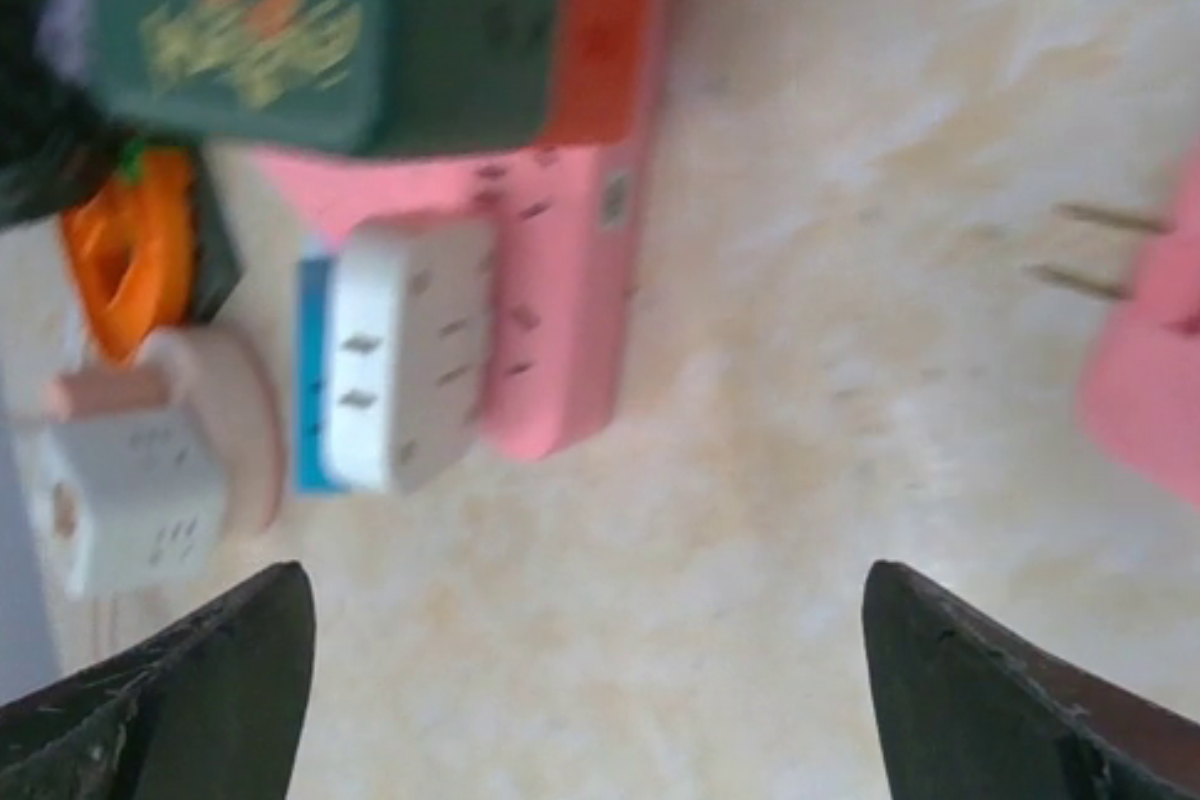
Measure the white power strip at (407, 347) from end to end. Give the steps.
Real span ≈ 6.2 cm
Edge pixels: (401, 490), (414, 218)
Span in pixels = √((414 - 401)² + (490 - 218)²) = 272 px
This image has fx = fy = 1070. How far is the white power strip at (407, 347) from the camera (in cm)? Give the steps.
Depth = focal length · real span / span in pixels = 1070 · 6.2 / 272 = 24.4 cm
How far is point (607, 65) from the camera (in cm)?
22.9
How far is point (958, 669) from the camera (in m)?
0.108
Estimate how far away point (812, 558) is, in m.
0.264
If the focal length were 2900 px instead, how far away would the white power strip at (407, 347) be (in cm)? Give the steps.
Depth = focal length · real span / span in pixels = 2900 · 6.2 / 272 = 66.1 cm
